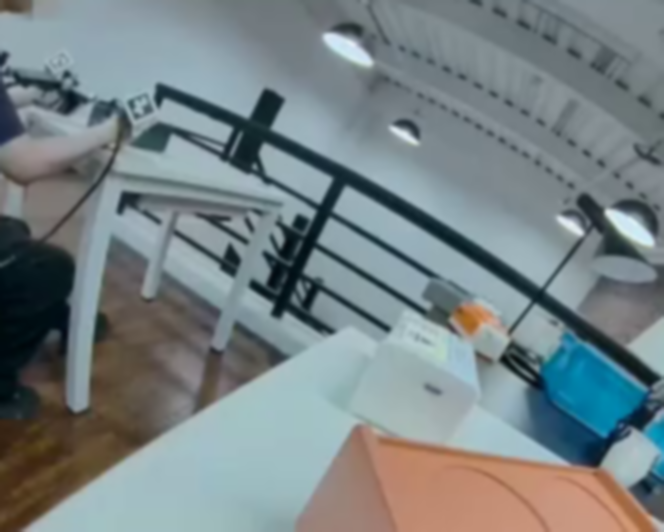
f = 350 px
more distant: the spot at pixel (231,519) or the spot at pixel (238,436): the spot at pixel (238,436)
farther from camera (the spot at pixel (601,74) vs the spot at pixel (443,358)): the spot at pixel (601,74)
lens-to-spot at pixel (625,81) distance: 228.1 cm
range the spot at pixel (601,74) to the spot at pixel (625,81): 19.8 cm
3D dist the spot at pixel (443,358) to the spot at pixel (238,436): 17.3 cm
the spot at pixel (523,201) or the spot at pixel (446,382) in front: the spot at pixel (446,382)
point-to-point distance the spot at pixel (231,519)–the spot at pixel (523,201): 495.9 cm
